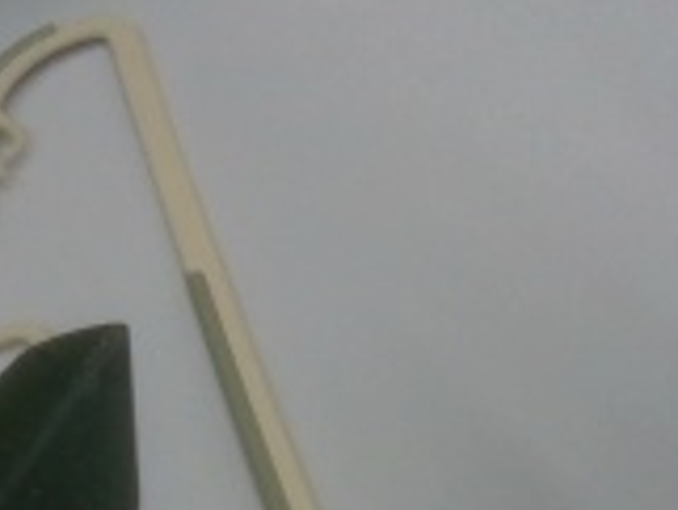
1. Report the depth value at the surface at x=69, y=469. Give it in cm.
8.0cm
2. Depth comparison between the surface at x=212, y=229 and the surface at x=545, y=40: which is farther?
the surface at x=545, y=40
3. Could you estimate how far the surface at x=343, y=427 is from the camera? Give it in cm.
26.1cm
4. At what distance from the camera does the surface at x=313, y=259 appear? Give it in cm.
29.8cm
